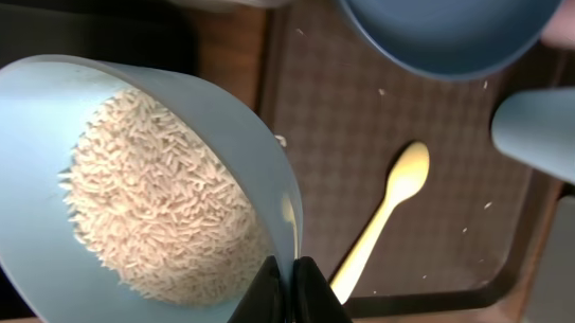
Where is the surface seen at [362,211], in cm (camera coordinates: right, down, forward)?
(6.4, 4.2, 29.5)

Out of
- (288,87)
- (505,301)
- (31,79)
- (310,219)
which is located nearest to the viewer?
(31,79)

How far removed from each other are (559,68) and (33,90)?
1.323 feet

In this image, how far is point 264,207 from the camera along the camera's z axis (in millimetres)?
82

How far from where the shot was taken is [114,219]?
13.4 cm

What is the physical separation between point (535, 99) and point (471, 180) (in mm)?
87

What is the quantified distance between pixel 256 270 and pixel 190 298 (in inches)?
1.28

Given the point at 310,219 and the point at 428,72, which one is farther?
the point at 310,219

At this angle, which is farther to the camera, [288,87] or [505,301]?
[505,301]

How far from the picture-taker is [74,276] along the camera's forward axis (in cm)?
13.2

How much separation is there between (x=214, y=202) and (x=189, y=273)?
0.107 ft

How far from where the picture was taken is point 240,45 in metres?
0.23

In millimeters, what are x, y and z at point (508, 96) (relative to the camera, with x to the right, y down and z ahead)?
(202, -59, 311)

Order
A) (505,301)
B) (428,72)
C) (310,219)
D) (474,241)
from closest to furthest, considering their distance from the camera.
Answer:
(428,72)
(310,219)
(474,241)
(505,301)

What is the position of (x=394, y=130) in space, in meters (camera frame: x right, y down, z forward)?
(0.088, -0.026, 0.285)

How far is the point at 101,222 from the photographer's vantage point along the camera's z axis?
13.5 cm

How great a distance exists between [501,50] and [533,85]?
10.1 cm

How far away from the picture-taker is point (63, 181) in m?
0.13

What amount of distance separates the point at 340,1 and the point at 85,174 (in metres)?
0.17

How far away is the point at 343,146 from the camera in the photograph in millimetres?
275

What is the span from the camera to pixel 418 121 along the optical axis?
0.29 meters

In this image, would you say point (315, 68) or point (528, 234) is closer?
point (315, 68)

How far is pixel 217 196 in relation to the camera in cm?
12.5
